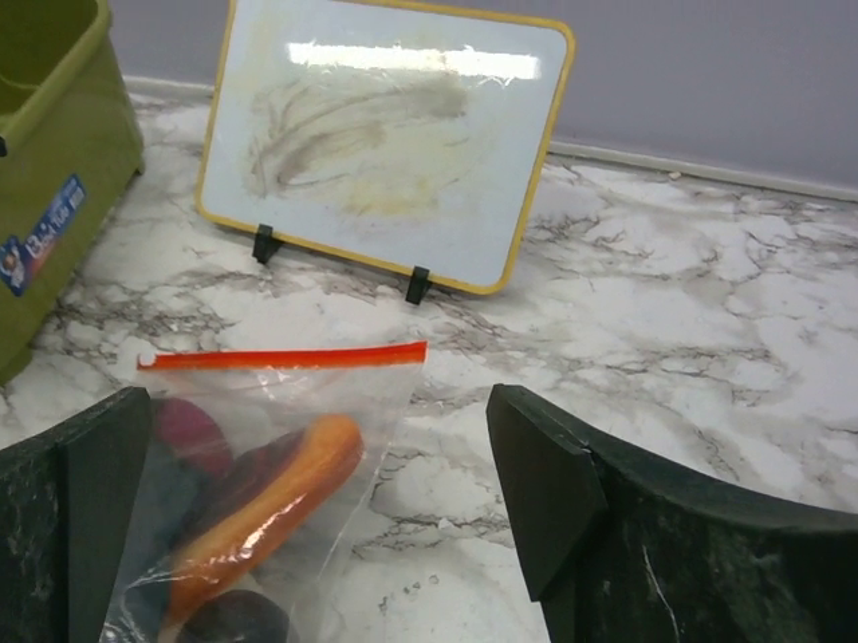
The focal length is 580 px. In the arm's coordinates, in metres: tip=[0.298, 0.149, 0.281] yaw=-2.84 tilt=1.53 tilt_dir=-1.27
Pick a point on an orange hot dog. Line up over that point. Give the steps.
Orange hot dog: pixel (272, 503)
Where the gripper would land: (370, 614)
Offset right in the picture ≈ -0.047 m
Offset up in the picture ≈ 0.040 m
Picture right, in the arm's axes = (cos(yaw), sin(yaw)) = (cos(-2.84), sin(-2.84)) = (-0.955, -0.297)
Picture up, in the arm's axes = (-sin(yaw), cos(yaw)) = (0.297, -0.955)
Move = offset right · picture right + offset up · picture up = -0.047 · (-0.955, -0.297) + 0.040 · (0.297, -0.955) = (0.057, -0.024) m
Goal = tip + move = (0.298, 0.149) + (0.057, -0.024) = (0.355, 0.125) m
Distance to move = √(0.057² + (-0.024)²) = 0.062 m
Lined up already (within 0.02 m)? 0.062 ≥ 0.02, so no
